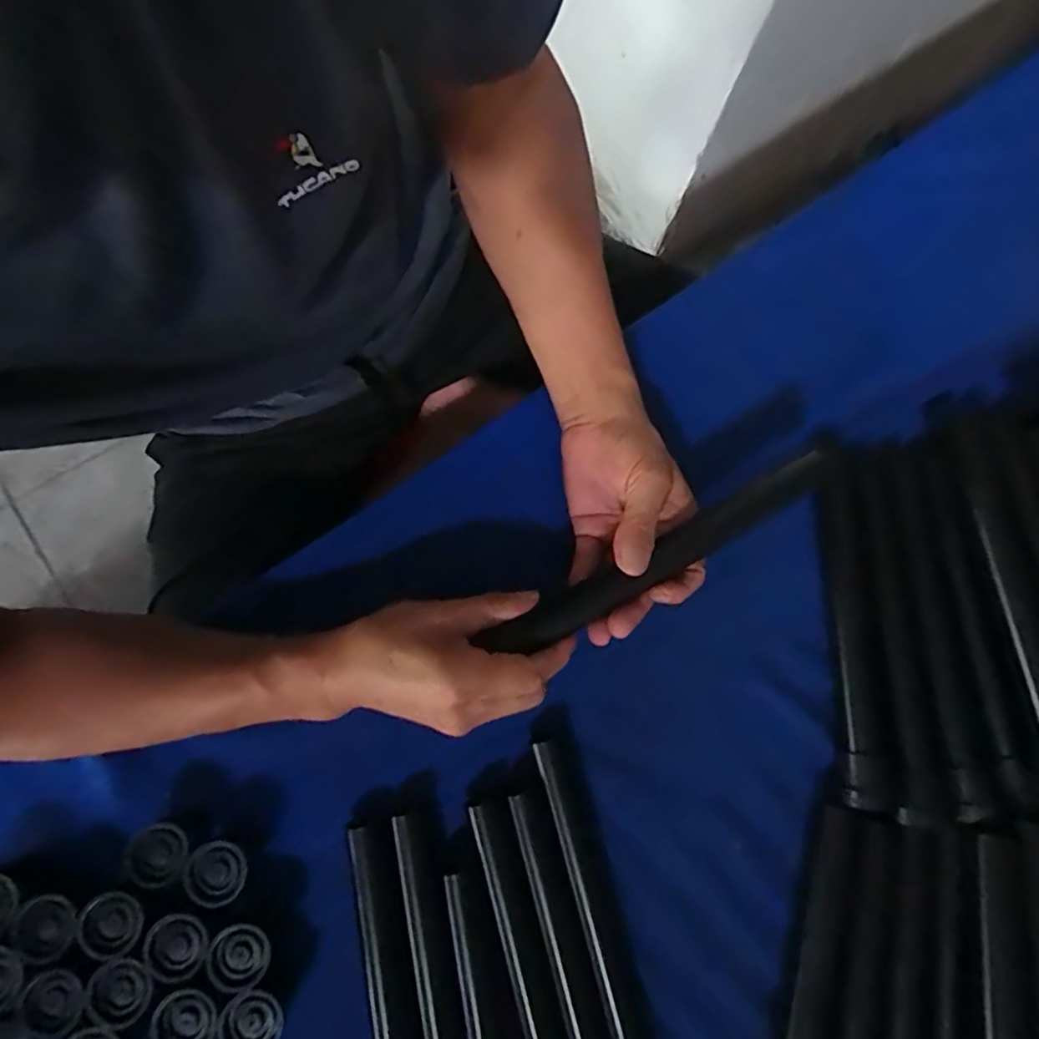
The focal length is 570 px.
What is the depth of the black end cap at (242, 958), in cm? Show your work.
Edge pixels: (237, 924), (237, 993)
Actual span ≈ 3.9 cm
Apparent span = 993 − 924 = 69 px
Distance = focal length × actual span ÷ apparent span = 570 × 3.9 ÷ 69 = 32.2 cm
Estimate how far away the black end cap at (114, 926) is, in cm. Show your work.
Edge pixels: (109, 891), (108, 959)
Actual span ≈ 3.8 cm
Apparent span = √((109 − 108)² + (959 − 891)²) = 68 px
Distance = focal length × actual span ÷ apparent span = 570 × 3.8 ÷ 68 = 31.9 cm
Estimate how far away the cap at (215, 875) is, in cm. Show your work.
Edge pixels: (214, 841), (214, 909)
Actual span ≈ 4.0 cm
Apparent span = 909 − 841 = 68 px
Distance = focal length × actual span ÷ apparent span = 570 × 4.0 ÷ 68 = 33.5 cm
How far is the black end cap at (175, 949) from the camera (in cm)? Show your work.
Edge pixels: (176, 913), (176, 983)
Actual span ≈ 4.0 cm
Apparent span = 983 − 913 = 70 px
Distance = focal length × actual span ÷ apparent span = 570 × 4.0 ÷ 70 = 32.6 cm
